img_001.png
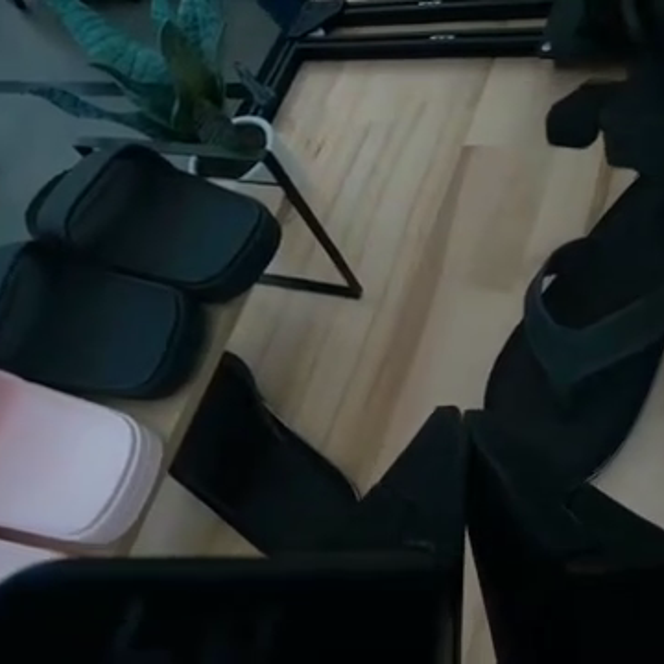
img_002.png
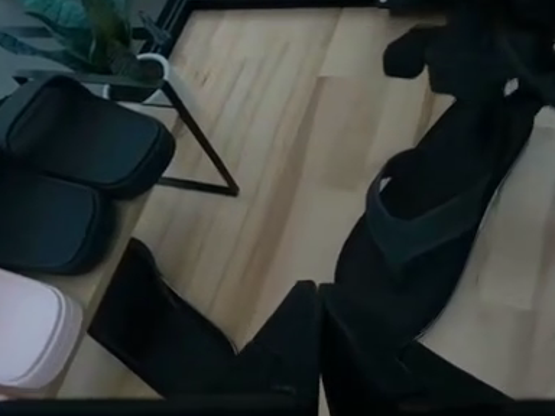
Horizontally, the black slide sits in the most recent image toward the left.
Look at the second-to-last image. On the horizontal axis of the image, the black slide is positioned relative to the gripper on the left.
